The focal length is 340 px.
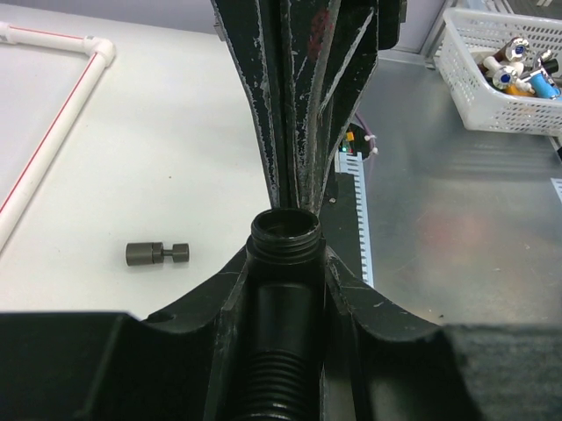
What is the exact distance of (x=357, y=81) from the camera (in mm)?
134

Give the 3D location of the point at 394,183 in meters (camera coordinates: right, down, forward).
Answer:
(0.173, -0.043, 0.543)

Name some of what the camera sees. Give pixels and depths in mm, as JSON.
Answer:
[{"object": "smooth white counter", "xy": [176, 149], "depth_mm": 526}]

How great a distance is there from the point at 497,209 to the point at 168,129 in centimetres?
54.0

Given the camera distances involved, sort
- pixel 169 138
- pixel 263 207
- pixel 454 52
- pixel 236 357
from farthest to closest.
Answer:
pixel 454 52
pixel 169 138
pixel 263 207
pixel 236 357

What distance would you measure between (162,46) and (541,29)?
754mm

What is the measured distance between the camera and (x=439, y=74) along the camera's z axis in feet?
2.364

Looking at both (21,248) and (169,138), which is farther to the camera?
(169,138)

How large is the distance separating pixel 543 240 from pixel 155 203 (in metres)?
0.578

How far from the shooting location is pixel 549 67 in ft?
2.251

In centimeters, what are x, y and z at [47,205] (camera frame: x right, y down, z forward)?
(-31.4, -0.7, 44.9)

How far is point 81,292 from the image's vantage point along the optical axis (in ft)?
1.298

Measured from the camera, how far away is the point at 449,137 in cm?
61.9

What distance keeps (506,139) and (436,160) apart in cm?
17.3

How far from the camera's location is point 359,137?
1.926 ft

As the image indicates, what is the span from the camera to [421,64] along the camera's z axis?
73.2cm

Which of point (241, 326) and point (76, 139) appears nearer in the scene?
point (241, 326)

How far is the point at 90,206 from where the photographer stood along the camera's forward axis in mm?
456
